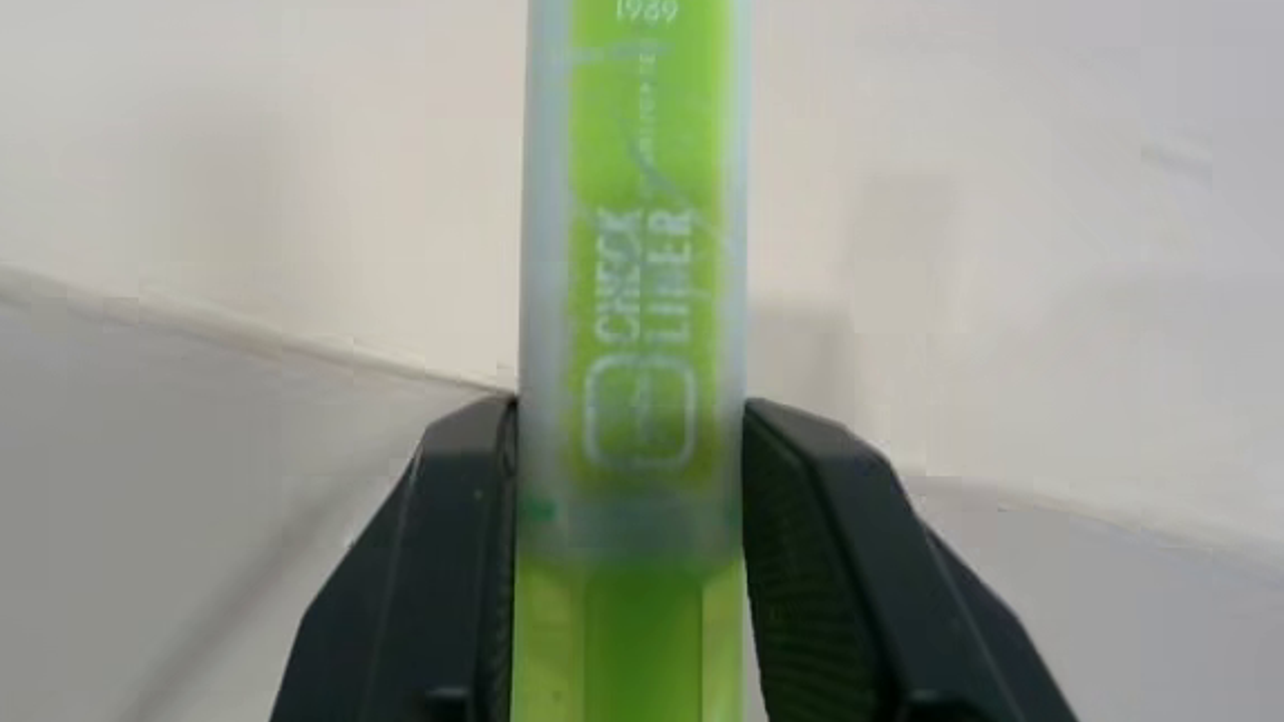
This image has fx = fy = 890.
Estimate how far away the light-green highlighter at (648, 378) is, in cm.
8.8
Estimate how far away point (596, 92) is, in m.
0.090
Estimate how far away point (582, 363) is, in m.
0.087
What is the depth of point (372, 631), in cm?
6.3
